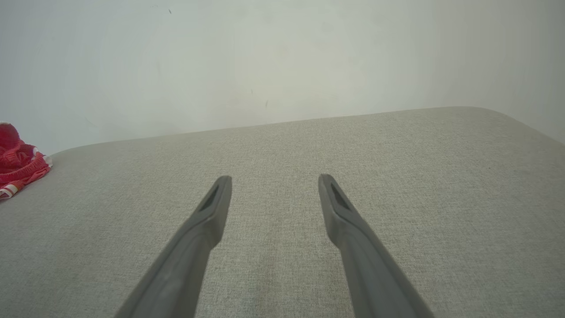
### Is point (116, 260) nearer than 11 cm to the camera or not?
no

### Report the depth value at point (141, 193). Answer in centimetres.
28.2 cm

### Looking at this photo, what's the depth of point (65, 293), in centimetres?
18.7 cm

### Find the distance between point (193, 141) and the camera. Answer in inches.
16.5 in

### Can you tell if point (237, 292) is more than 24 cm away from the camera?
no

